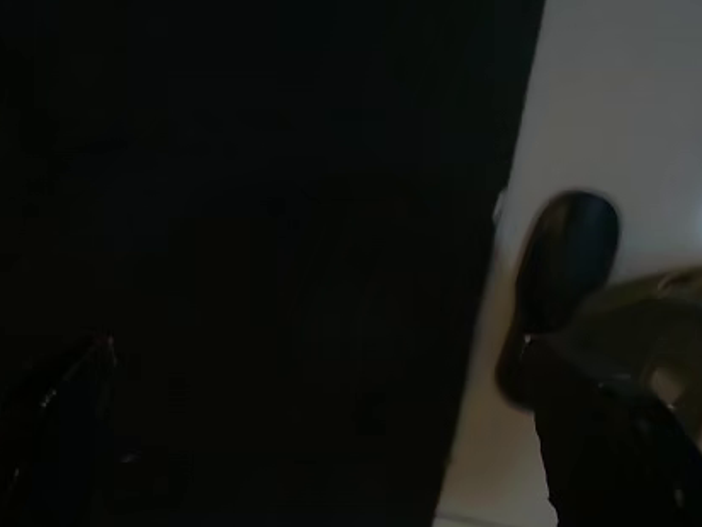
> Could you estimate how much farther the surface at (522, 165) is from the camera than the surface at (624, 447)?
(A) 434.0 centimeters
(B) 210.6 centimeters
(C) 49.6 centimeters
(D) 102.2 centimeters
C
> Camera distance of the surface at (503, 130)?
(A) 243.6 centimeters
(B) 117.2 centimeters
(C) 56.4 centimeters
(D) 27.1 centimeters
C
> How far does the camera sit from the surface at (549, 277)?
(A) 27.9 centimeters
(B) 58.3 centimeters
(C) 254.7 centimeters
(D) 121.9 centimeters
B
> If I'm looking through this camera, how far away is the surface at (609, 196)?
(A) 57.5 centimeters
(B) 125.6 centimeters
A
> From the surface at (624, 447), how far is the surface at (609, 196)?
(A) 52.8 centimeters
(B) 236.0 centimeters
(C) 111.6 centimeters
A
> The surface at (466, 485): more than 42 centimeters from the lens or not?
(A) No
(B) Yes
B
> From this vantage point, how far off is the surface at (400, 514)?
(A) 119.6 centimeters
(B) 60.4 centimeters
B
